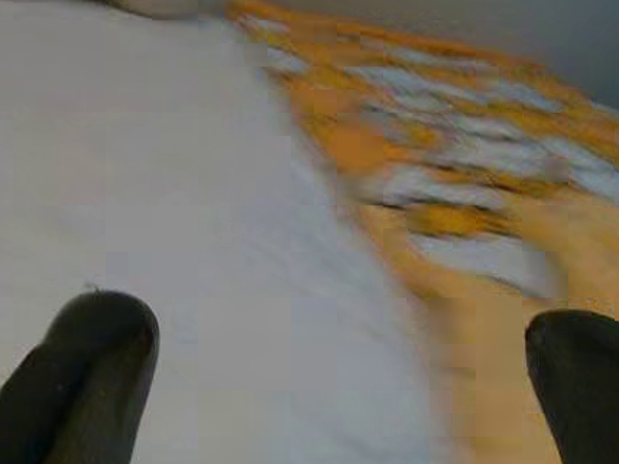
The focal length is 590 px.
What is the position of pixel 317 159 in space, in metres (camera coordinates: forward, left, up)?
(0.642, -0.008, 0.077)

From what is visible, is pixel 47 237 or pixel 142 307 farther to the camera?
pixel 47 237

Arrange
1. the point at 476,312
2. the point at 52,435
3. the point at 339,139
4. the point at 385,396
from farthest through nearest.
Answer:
the point at 339,139 > the point at 476,312 > the point at 385,396 > the point at 52,435

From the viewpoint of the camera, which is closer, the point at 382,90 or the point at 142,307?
the point at 142,307

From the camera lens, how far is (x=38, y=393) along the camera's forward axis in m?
0.066

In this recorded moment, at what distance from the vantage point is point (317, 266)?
44.9cm

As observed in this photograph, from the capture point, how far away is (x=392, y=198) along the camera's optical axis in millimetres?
566

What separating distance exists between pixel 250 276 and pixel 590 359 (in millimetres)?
343

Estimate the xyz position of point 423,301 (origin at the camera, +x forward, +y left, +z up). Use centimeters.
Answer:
(41.2, -8.0, -4.9)

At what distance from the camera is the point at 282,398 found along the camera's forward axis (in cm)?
32.3

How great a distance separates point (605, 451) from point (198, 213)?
0.429 meters

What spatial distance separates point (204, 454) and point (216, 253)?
0.596 ft

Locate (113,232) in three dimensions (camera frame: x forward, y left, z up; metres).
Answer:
(0.434, 0.145, -0.001)

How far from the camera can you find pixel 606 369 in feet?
0.271

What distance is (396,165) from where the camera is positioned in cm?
64.2

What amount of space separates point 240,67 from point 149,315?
0.862 meters

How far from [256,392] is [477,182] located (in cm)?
40.5

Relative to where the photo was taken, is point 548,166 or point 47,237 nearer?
point 47,237

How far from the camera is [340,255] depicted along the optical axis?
471mm

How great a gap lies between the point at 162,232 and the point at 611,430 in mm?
401

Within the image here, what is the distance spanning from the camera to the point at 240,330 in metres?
0.365

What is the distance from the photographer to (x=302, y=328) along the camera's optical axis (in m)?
0.378

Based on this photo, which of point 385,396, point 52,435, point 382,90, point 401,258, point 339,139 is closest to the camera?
point 52,435
